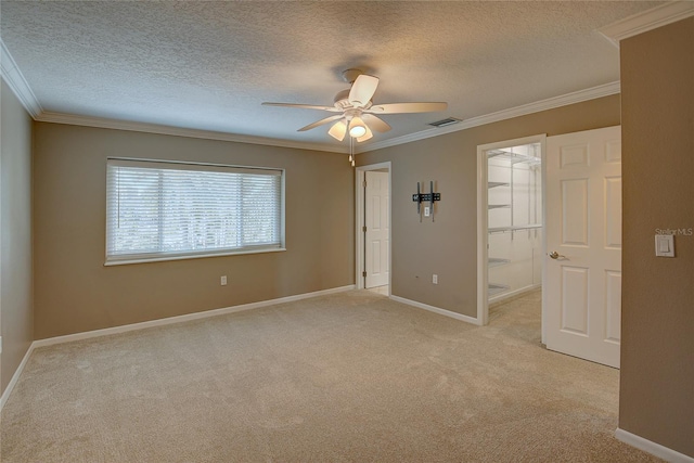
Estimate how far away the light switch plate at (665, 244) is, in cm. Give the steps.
Endpoints: (664, 234), (664, 257)
True size ~ 12.0 cm
Size in pixels = 257 - 234 = 23 px
Focal length ~ 350 px
Depth = focal length * true size / size in pixels = 350 * 12.0 / 23 = 182.6 cm
